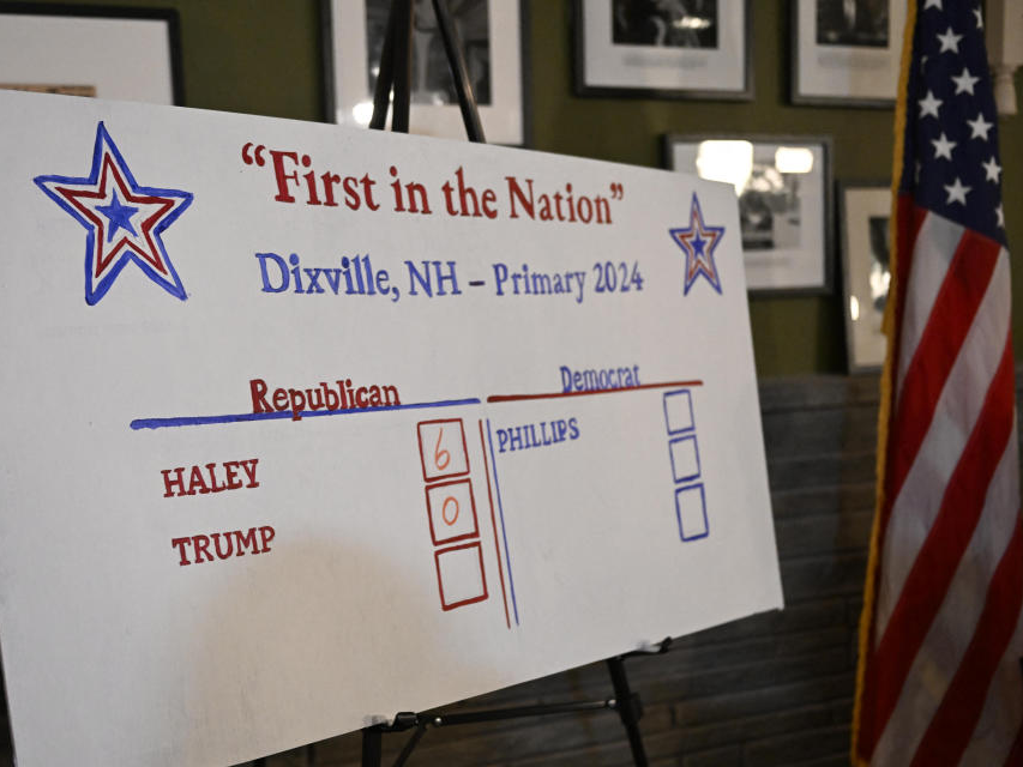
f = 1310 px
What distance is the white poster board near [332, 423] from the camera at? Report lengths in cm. 169.3 cm.
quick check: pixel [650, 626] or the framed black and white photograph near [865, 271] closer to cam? Pixel [650, 626].
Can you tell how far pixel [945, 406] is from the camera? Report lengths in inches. 92.5 in.
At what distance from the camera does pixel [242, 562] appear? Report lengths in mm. 1626 mm.
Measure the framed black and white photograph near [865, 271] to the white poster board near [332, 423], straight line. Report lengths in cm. 148.1 cm.
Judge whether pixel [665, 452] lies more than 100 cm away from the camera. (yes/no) Yes.
